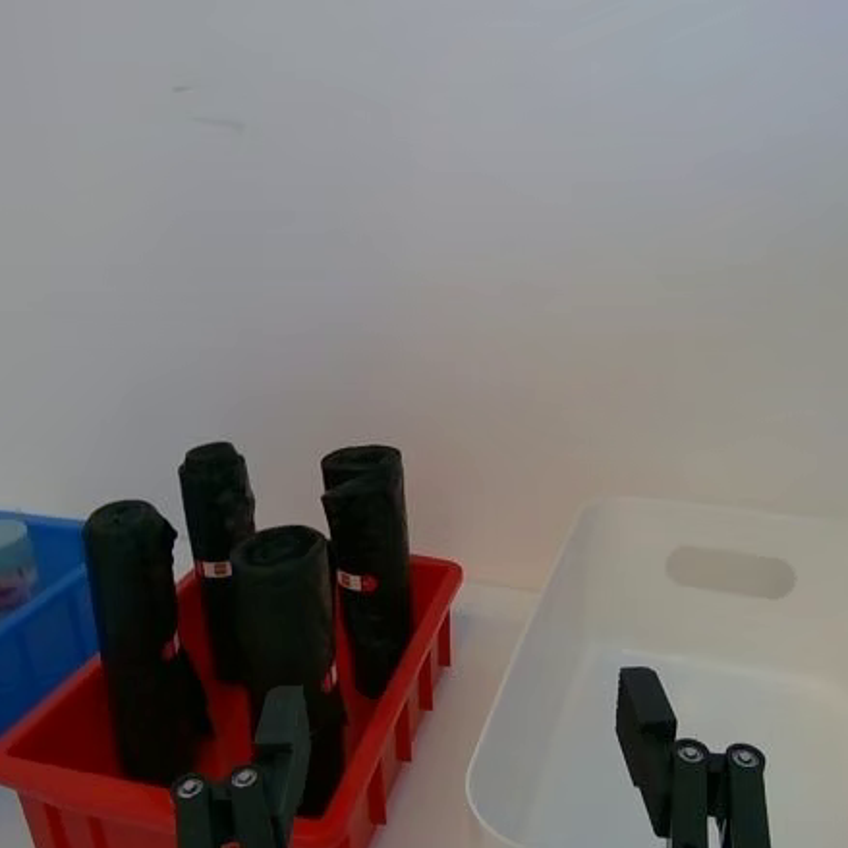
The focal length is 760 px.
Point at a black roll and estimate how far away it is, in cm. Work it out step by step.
Position in the image: (159, 706)
Edge pixels: (102, 650), (176, 637)
Span in the image = √((176 − 102)² + (650 − 637)²) = 75 px
Physical span ≈ 3.6 cm
Distance from the camera = focal length × physical span / span in the image = 760 × 3.6 / 75 = 36.5 cm
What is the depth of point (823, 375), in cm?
49.5
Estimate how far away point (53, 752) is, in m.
0.378
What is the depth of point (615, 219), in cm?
49.6
